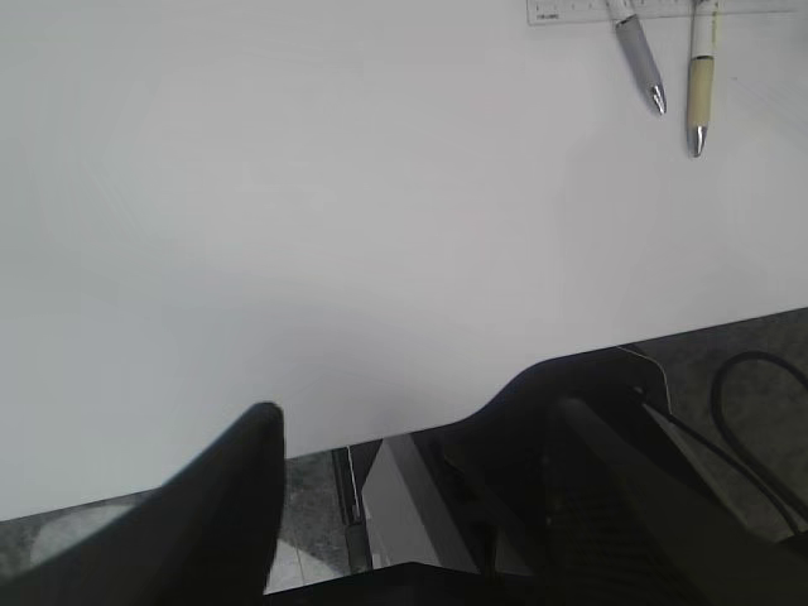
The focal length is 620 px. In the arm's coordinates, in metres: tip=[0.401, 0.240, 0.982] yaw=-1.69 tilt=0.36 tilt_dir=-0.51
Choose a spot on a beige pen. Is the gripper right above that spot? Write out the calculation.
Beige pen: pixel (700, 56)
Where the gripper would land: (354, 327)
Offset right in the image ≈ 0.193 m
Offset up in the image ≈ 0.152 m
Image right, in the arm's axes = (cos(yaw), sin(yaw)) = (cos(-1.69), sin(-1.69)) = (-0.119, -0.993)
Image up, in the arm's axes = (-sin(yaw), cos(yaw)) = (0.993, -0.119)
Move = offset right × image right + offset up × image up = 0.193 × (-0.119, -0.993) + 0.152 × (0.993, -0.119) = (0.128, -0.210) m
Goal = tip + move = (0.401, 0.240) + (0.128, -0.210) = (0.529, 0.030) m
Length of the move = √(0.128² + (-0.210)²) = 0.246 m
Lined up (within 0.02 m)? 0.246 ≥ 0.02, so no
